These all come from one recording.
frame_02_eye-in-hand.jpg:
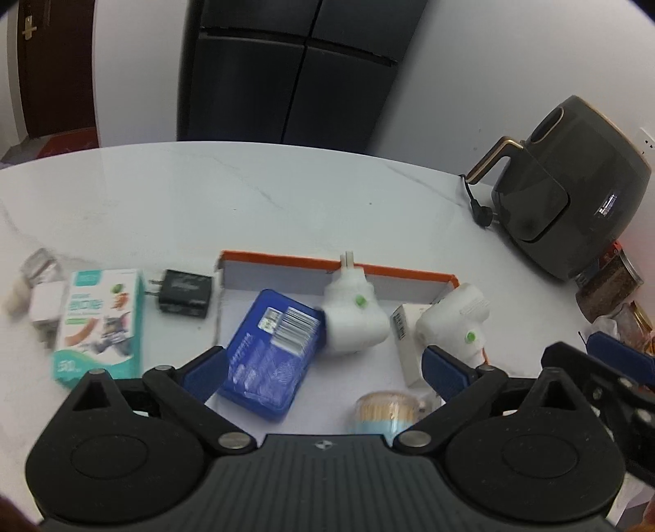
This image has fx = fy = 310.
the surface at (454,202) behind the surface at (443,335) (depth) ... 0.275 m
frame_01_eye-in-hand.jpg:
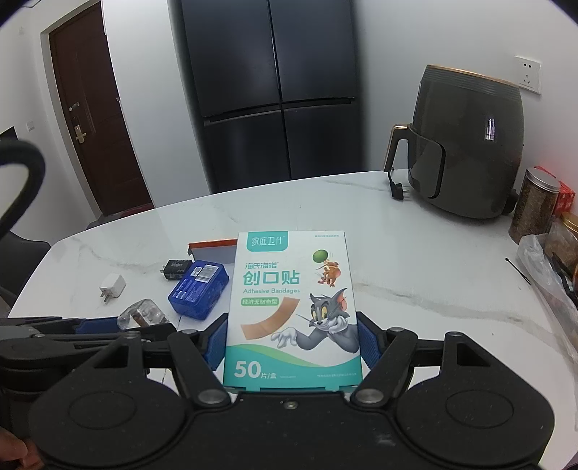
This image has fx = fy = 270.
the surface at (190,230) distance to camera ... 0.554 m
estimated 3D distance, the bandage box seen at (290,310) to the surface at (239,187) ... 1.417 m
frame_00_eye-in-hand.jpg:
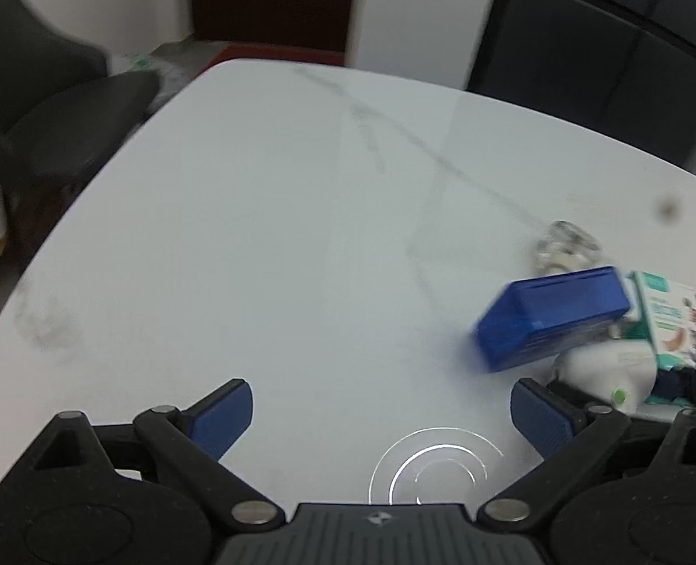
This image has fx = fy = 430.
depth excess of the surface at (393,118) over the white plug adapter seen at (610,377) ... 0.209 m
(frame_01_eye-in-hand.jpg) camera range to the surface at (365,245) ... 0.454 m
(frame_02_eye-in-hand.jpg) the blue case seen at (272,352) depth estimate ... 0.210 m
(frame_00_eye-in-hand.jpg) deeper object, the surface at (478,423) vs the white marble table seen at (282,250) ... the white marble table seen at (282,250)
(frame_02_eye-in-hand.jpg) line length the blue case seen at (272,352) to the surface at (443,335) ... 0.133 m
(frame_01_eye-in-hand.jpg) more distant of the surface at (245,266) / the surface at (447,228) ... the surface at (447,228)
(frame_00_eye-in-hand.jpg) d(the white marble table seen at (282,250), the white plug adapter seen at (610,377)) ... 0.234 m
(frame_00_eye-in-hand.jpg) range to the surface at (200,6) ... 1.855 m
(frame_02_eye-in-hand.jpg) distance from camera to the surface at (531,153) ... 0.400 m
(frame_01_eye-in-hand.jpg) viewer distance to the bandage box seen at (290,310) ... 0.128 m
